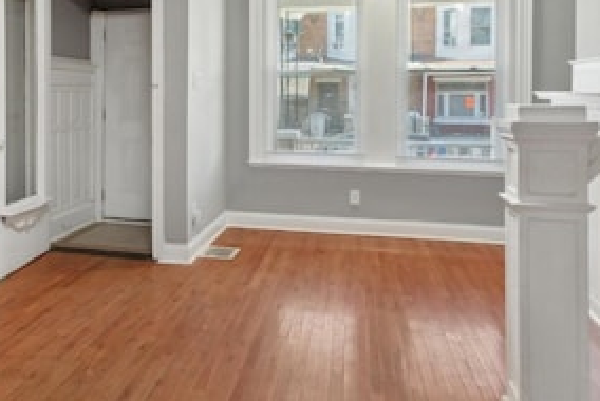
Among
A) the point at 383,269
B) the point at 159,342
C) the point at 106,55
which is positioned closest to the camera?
the point at 159,342

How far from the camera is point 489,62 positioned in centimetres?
514

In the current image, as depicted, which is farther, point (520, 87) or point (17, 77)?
point (520, 87)

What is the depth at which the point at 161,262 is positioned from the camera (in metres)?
4.21

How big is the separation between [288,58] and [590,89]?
240 cm

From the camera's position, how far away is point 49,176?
432cm

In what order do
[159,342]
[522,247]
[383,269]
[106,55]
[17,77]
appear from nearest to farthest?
[522,247]
[159,342]
[17,77]
[383,269]
[106,55]

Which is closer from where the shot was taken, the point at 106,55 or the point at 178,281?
the point at 178,281

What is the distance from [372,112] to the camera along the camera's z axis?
206 inches

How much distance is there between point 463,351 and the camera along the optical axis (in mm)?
3158

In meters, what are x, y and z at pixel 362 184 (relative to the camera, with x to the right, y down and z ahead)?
(0.48, -0.16, 5.30)

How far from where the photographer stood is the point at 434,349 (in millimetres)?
3149

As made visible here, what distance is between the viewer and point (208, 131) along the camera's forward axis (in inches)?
185

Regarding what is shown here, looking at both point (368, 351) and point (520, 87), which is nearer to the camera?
point (368, 351)

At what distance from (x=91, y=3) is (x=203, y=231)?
7.97ft

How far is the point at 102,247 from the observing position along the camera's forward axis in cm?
447

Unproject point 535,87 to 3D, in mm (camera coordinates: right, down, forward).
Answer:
(1764, -913, 5020)

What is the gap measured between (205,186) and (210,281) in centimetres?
102

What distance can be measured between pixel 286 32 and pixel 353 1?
63 centimetres

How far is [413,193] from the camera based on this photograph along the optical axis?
17.3 feet

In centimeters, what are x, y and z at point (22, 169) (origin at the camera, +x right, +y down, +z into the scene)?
(-191, -20, 384)

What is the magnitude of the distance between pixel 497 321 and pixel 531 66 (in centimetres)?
233

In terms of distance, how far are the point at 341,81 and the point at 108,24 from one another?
7.19ft
